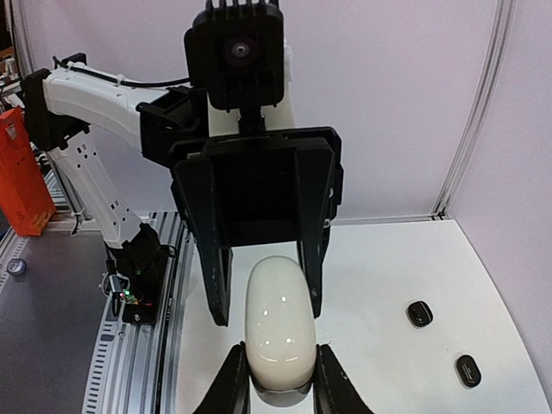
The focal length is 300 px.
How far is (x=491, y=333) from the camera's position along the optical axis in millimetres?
464

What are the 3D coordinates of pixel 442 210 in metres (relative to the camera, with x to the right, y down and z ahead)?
(0.489, 0.011, 0.781)

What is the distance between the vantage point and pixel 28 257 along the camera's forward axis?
574 mm

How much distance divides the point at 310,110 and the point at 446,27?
35.7 cm

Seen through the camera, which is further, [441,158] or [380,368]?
[441,158]

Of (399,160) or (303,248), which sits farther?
(399,160)

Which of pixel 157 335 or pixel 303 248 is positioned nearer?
pixel 303 248

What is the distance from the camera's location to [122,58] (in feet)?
1.543

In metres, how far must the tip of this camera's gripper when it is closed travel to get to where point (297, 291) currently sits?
0.025

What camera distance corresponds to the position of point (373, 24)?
1.539ft

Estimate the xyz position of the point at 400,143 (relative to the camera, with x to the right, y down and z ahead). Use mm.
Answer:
(294, -149, 649)

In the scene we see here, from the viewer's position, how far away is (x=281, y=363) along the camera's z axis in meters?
0.076

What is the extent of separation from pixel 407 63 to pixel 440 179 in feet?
1.168

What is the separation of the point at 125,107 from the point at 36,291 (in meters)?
0.563

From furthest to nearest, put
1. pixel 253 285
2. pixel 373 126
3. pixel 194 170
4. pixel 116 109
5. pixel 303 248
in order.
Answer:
pixel 373 126, pixel 116 109, pixel 194 170, pixel 303 248, pixel 253 285

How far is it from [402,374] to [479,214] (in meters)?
0.450

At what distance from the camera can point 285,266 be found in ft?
0.341

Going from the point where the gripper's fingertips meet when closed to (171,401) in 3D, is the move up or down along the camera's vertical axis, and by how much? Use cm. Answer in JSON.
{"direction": "down", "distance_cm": 26.3}

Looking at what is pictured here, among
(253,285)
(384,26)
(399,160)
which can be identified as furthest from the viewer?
(399,160)

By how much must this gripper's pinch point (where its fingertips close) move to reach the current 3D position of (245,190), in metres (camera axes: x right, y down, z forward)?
(-0.019, -0.062, 0.070)

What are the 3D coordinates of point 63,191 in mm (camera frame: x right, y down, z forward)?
(-552, -37, 622)

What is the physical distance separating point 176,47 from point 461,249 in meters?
0.793

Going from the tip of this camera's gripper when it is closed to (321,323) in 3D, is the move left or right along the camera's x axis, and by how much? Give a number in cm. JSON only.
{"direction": "right", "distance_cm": 8.0}

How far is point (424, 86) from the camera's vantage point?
0.556 metres

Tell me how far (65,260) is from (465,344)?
0.906 m

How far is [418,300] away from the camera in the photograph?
0.541 m

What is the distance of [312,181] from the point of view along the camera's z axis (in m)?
0.135
